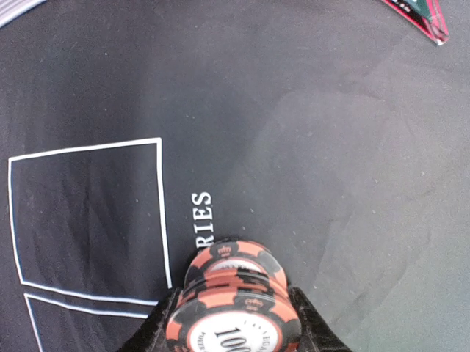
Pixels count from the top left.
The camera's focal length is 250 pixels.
1. Which is the closer of the two, the surface at (123,17) or the striped red-and-black chips at pixel (233,293)?
A. the surface at (123,17)
B. the striped red-and-black chips at pixel (233,293)
B
2. Please report the distance between the lens and the surface at (46,183).
A. 3.9 inches
B. 7.5 inches
C. 14.4 inches
D. 27.6 inches
A
3. Can you tell how far the matte black mat at pixel (330,146) is from the camera?
A. 20.0 inches
B. 6.6 inches
C. 11.5 inches
D. 3.8 inches
D
4. Estimate the distance between the camera and the surface at (20,170).
A. 1.8 inches
B. 3.9 inches
B
5. How far away does the surface at (365,169) sit from the point where this was shot?
A. 2.5 inches
B. 3.7 inches
B
6. If I drew a straight line from the striped red-and-black chips at pixel (233,293) to the matte black mat at pixel (330,146), how long would it be?
A. 1.5 inches
B. 2.7 inches
B
7. Estimate how far from the lens the surface at (290,286) is.
A. 3.6 inches
B. 6.1 inches
A
